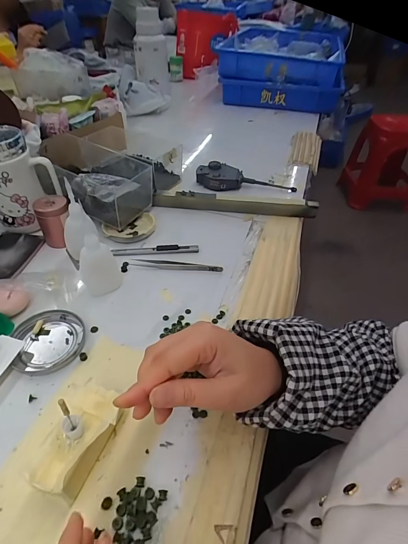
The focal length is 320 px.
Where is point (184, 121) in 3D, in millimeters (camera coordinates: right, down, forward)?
(-60, -472, 1002)

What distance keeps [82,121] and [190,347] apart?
1.835 ft

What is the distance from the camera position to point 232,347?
24.8 centimetres

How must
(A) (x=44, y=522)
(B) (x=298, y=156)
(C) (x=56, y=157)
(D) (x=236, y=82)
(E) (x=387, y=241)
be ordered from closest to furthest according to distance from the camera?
(A) (x=44, y=522), (C) (x=56, y=157), (B) (x=298, y=156), (D) (x=236, y=82), (E) (x=387, y=241)

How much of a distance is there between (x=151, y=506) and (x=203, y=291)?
0.24m

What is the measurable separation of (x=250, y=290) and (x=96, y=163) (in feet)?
1.32

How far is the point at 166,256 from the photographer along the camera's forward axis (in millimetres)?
451

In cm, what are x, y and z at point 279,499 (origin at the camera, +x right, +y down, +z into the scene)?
(8.7, 26.4, 37.0)

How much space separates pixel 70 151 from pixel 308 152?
504 mm

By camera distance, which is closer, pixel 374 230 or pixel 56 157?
pixel 56 157

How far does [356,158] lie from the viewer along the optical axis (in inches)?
81.90

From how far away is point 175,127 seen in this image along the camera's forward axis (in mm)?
995

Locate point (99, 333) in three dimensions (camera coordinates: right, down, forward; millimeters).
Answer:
(-118, 70, 360)

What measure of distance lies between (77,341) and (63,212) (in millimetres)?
190

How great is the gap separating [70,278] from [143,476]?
0.26m

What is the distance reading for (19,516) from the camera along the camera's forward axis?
24.0 centimetres

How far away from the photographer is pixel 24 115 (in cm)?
58.5

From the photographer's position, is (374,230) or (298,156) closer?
(298,156)

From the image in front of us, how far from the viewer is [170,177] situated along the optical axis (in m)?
0.63

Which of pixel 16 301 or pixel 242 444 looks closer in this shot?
pixel 242 444

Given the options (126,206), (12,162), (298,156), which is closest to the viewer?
(12,162)

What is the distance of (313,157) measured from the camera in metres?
0.71

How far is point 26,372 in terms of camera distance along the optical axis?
0.32 m
